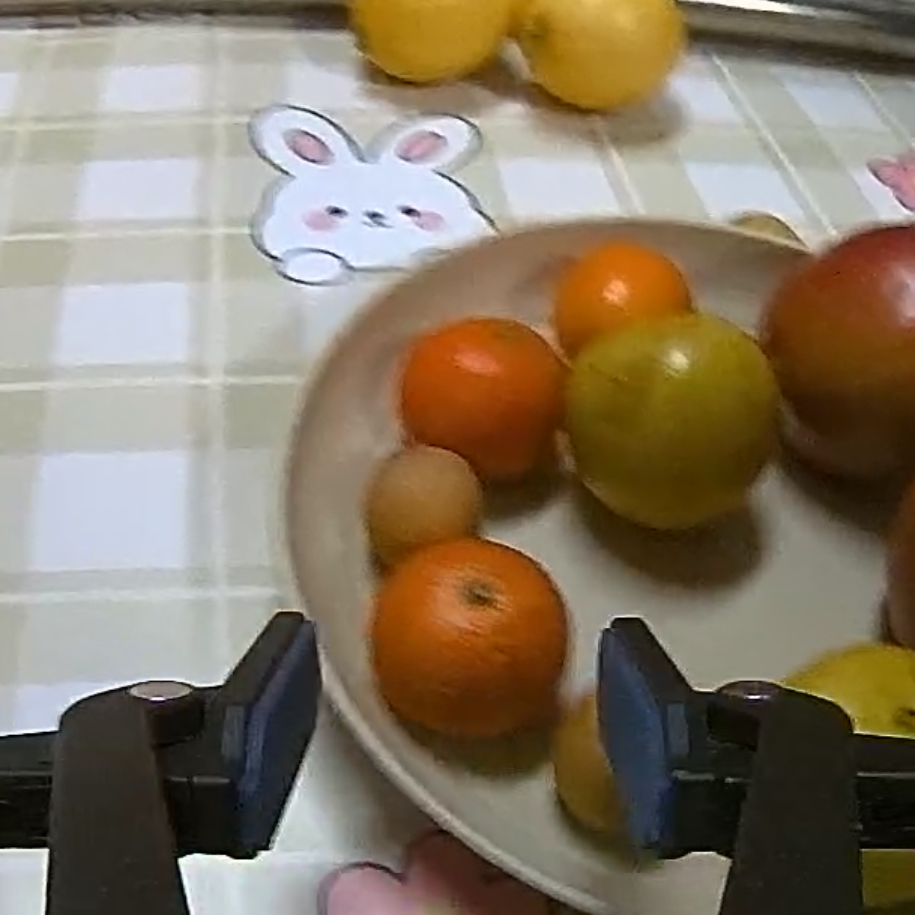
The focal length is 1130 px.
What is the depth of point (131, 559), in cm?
23.6
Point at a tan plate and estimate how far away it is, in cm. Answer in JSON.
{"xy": [744, 595], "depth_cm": 24.2}
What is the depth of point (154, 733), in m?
0.101
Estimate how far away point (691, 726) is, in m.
0.111
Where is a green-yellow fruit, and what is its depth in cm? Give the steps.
Location: (669, 406)
Edges: (565, 422), (777, 422)
Apparent size = 777 - 565 = 212 px
True size ≈ 4.5 cm
Distance from the camera = focal length * true size / apparent size = 1130 * 4.5 / 212 = 24.0 cm
